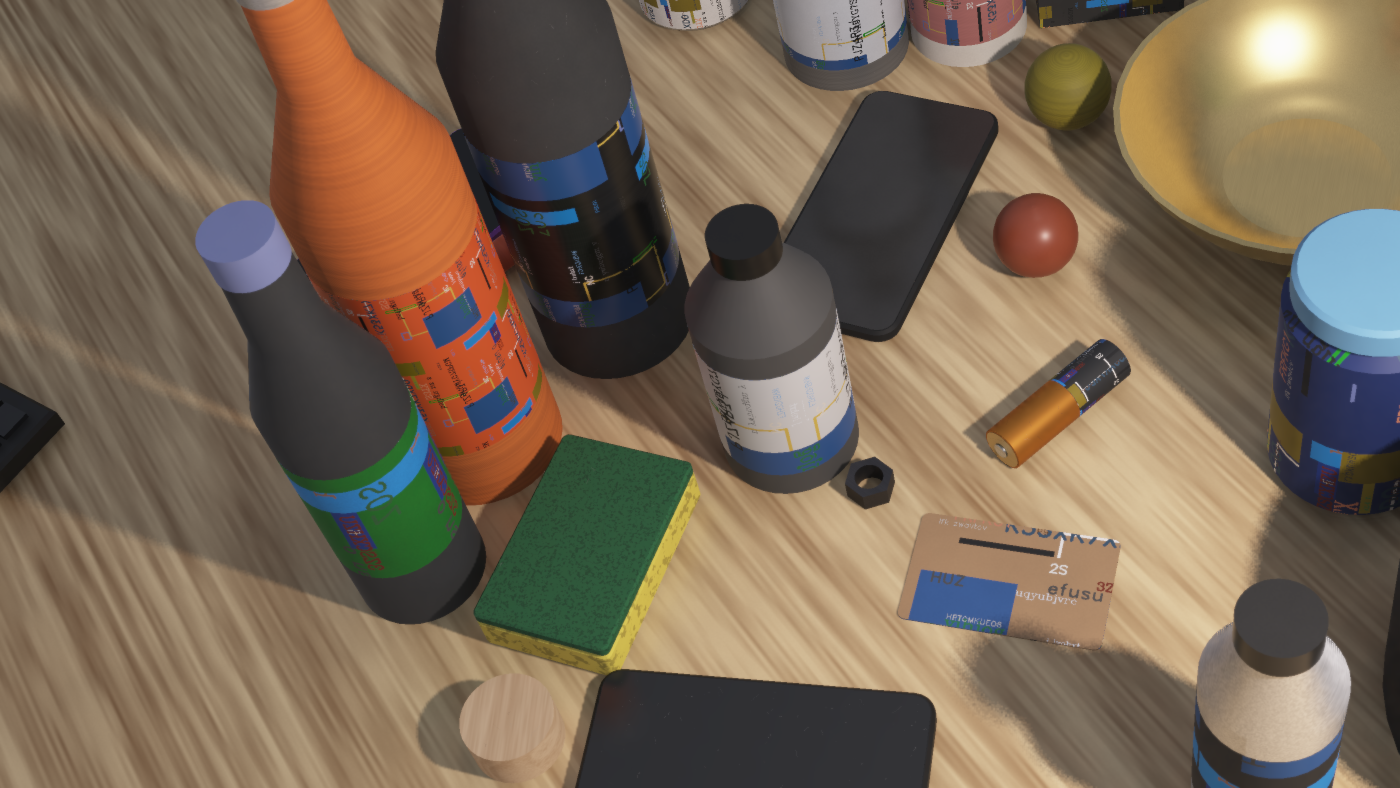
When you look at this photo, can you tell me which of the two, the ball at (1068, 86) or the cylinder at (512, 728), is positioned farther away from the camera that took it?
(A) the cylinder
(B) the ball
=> (B) the ball
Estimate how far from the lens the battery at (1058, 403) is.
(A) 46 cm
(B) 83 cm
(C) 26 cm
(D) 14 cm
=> (B) 83 cm
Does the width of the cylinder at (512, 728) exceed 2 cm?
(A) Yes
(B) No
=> (A) Yes
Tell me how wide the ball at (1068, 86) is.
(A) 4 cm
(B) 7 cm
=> (A) 4 cm
